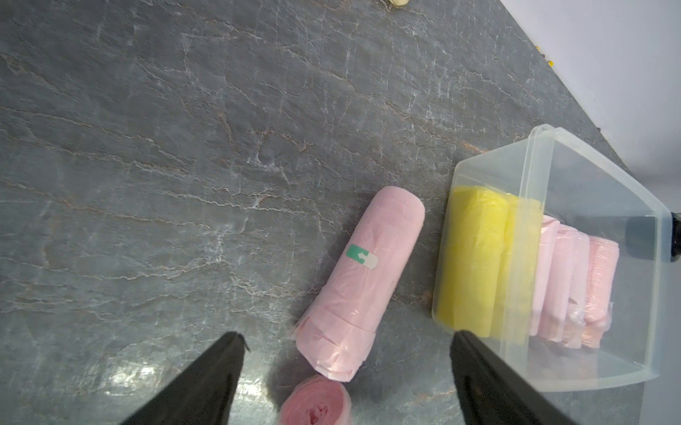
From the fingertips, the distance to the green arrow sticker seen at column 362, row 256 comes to 3.5 inches.
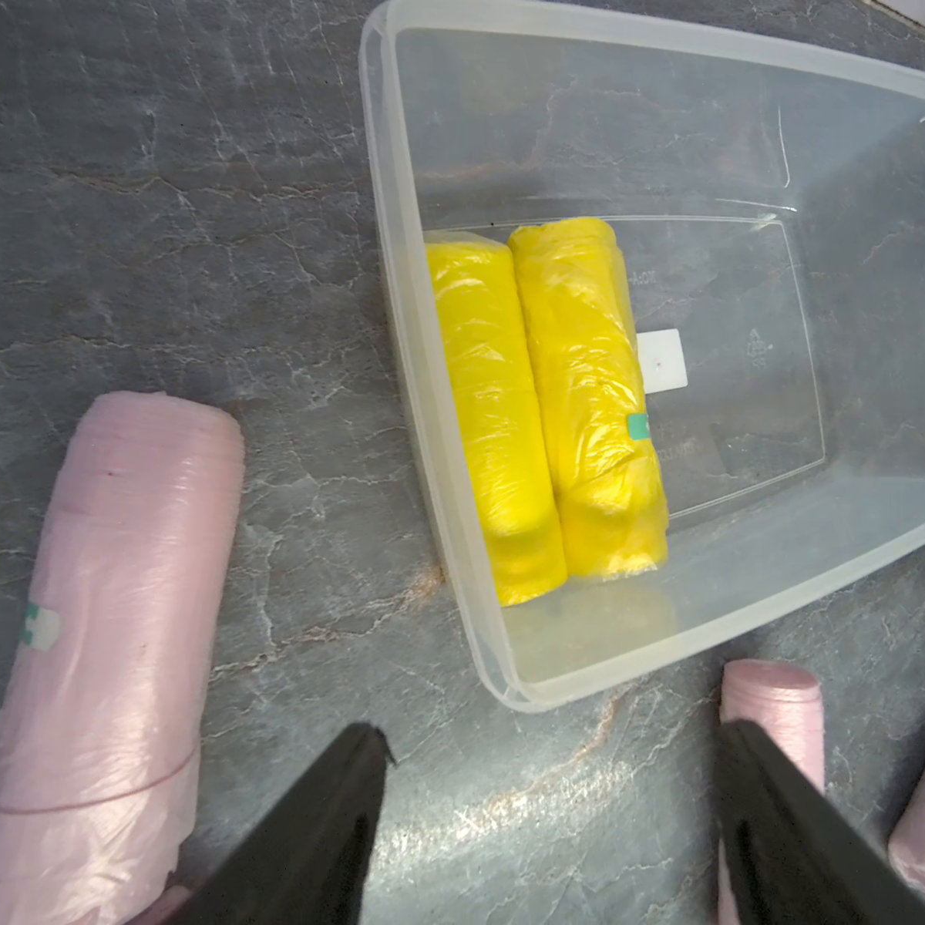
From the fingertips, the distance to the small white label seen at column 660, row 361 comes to 8.8 inches.
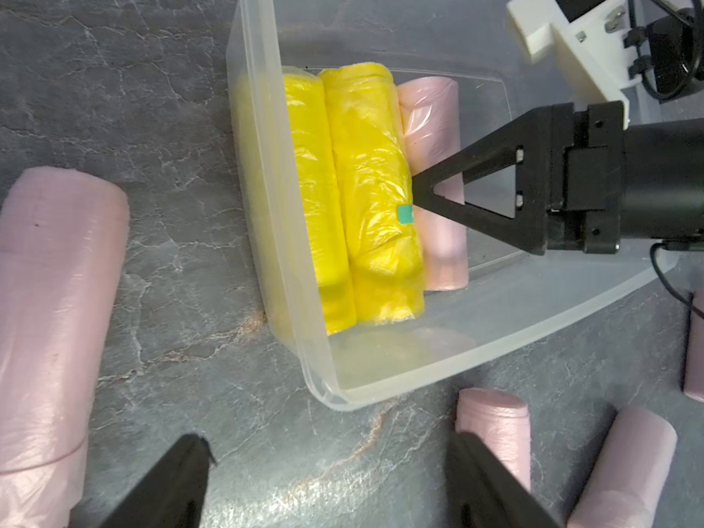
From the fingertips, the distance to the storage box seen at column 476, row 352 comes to 4.5 inches.
